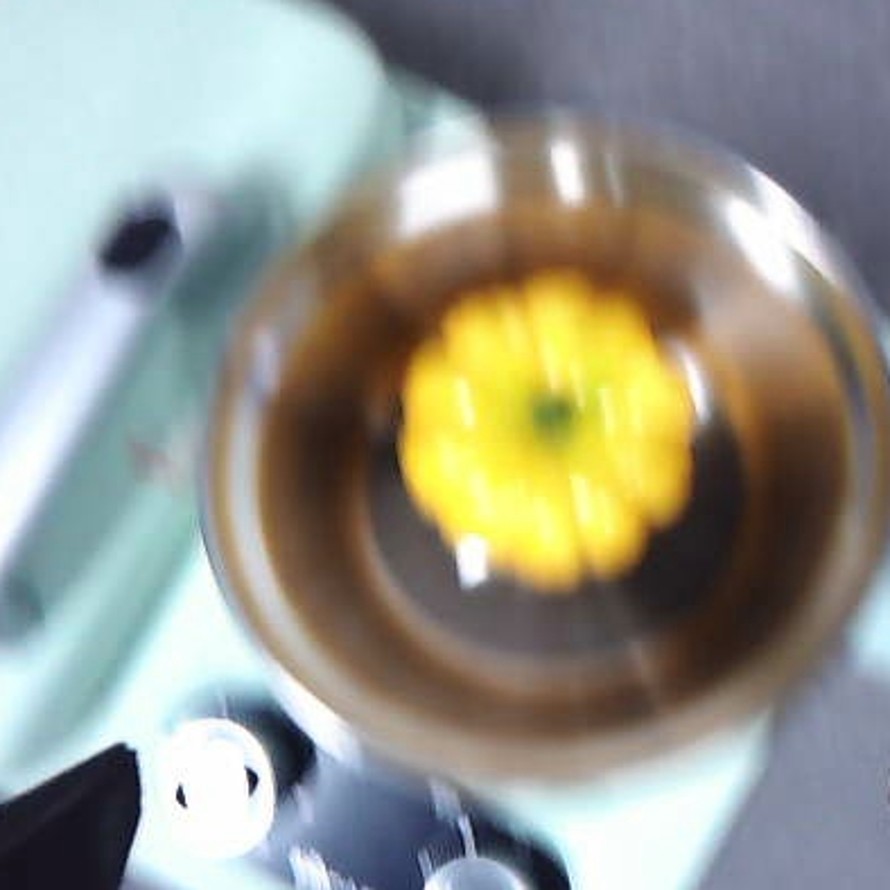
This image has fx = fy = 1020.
Operator: To get my fingers lined up with the pumpkin located at column 547, row 425, which way and how far do I move sideways? [cm]
Robot: Right by 0.8 cm.
Operator: How far should the end effector advance along its axis to be level with the pumpkin located at column 547, row 425?
a. 6.7 cm b. 14.7 cm
Robot: b.
